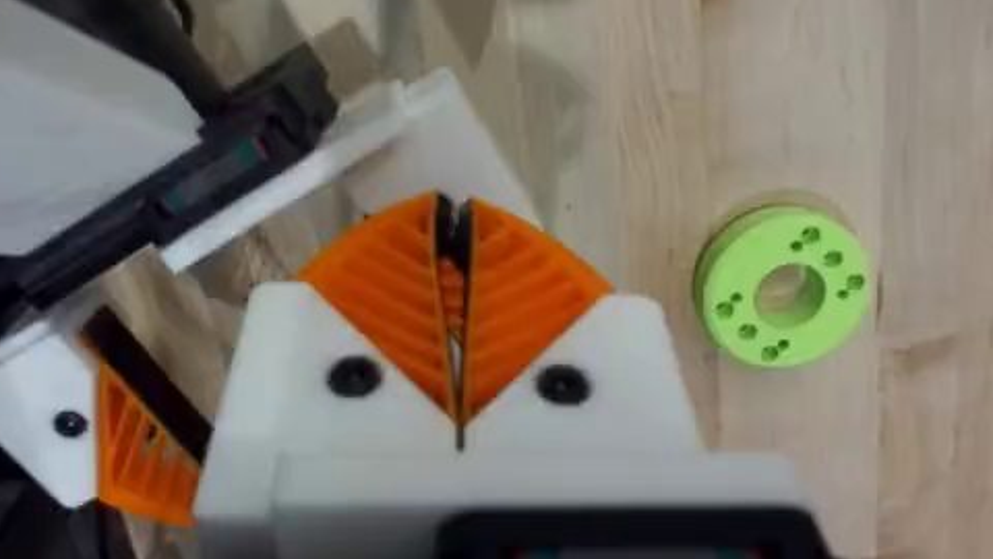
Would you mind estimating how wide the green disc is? Close to 8.7 cm.
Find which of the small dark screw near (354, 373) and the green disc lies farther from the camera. The green disc sits farther back.
